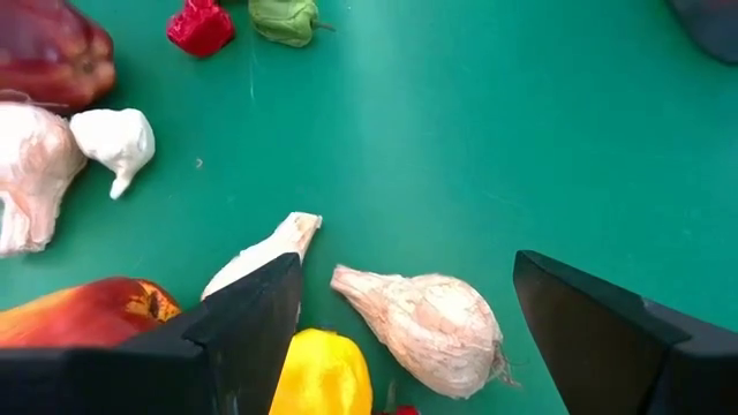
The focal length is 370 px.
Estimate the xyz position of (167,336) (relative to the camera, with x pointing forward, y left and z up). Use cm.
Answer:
(6.0, 3.2, -2.0)

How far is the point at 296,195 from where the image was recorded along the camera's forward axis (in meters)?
0.190

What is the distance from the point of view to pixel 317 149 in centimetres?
19.8

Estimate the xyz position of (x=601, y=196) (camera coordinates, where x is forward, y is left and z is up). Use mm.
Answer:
(186, -116, 6)

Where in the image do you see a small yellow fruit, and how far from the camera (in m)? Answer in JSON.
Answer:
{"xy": [321, 371], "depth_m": 0.124}

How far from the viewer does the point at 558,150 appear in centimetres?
19.6

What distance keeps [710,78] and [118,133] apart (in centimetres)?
31.4

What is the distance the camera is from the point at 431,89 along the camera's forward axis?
0.210 metres

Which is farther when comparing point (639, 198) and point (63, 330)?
point (639, 198)

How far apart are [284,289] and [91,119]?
5.98 inches

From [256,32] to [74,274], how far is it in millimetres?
163

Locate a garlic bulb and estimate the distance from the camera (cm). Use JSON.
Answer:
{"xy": [429, 323], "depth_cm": 13.2}

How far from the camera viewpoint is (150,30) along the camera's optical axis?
229mm

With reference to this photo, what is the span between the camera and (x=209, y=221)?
186 millimetres

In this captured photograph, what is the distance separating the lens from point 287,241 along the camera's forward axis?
0.519ft

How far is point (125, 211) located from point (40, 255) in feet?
0.141

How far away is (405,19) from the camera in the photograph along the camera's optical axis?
228mm

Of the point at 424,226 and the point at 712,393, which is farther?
the point at 424,226

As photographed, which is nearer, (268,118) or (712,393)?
(712,393)
